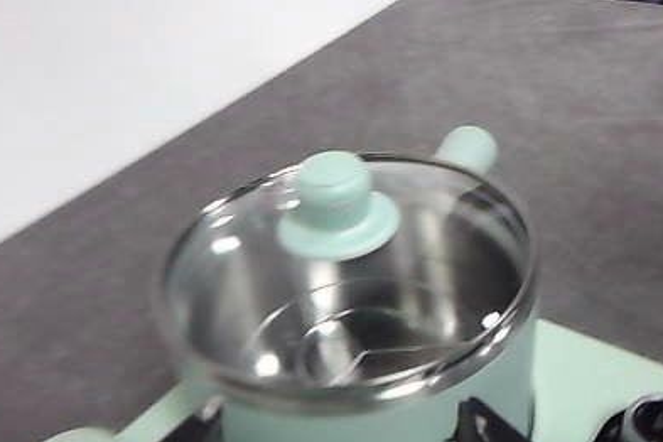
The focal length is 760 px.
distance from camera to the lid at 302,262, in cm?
33.6 centimetres.
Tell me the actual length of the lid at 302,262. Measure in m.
0.152 metres.
